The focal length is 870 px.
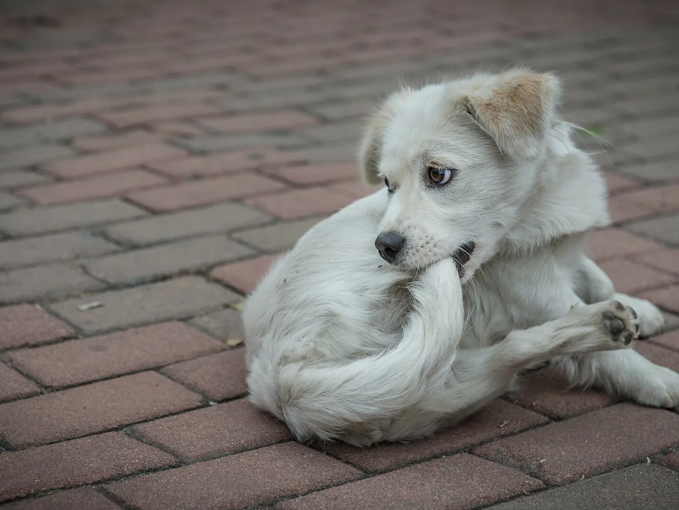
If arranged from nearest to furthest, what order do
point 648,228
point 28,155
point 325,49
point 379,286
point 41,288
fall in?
point 379,286
point 41,288
point 648,228
point 28,155
point 325,49

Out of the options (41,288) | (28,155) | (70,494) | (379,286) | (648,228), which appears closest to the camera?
(70,494)

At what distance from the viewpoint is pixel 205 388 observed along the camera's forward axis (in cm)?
268

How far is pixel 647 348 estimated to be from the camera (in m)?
2.96

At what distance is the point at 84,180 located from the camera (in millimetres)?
4391

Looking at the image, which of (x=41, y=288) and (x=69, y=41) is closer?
(x=41, y=288)

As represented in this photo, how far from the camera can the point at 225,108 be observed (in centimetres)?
553

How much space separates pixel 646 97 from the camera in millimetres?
5724

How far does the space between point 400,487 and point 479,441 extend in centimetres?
36

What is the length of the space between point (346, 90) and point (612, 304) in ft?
12.2

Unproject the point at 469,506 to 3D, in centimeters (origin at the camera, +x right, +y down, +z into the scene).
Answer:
(31, 60, 207)

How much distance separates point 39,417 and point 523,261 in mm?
1515

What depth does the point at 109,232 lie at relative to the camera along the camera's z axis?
381cm

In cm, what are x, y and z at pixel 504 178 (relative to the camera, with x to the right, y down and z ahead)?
(51, -23, 266)

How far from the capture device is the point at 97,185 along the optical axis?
4301mm

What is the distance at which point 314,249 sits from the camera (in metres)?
2.62

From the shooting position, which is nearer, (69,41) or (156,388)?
(156,388)

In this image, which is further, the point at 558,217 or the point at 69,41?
the point at 69,41

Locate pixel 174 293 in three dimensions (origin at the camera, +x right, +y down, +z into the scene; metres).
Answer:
(-0.63, 0.15, 3.30)

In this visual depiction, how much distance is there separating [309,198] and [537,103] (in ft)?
5.90

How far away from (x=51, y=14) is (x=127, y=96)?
9.57 feet

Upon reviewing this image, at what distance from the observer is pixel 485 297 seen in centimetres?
272

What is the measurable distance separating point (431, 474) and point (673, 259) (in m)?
1.89
